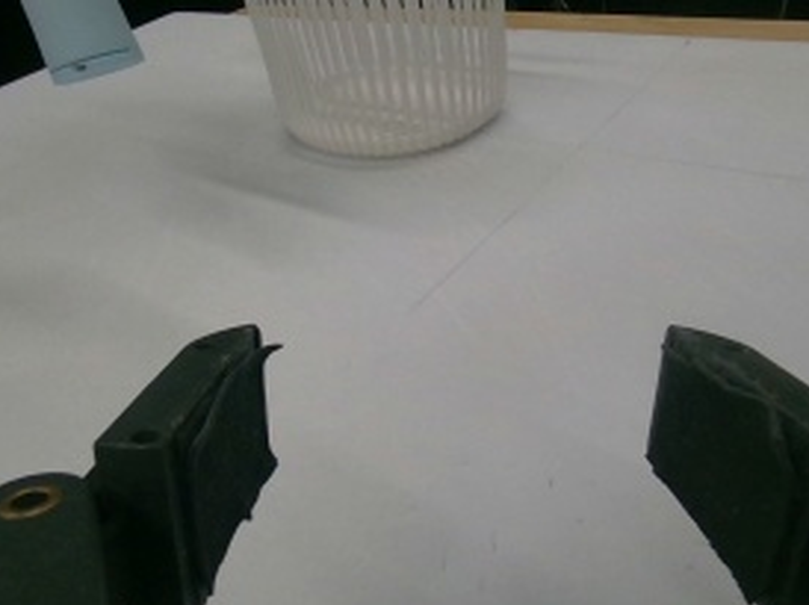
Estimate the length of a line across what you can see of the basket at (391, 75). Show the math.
Physical span ≈ 11.8 cm
Edge pixels: (270, 78), (506, 78)
Apparent span = 506 - 270 = 236 px
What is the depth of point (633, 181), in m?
0.267
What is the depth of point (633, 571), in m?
0.145
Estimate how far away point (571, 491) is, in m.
0.163
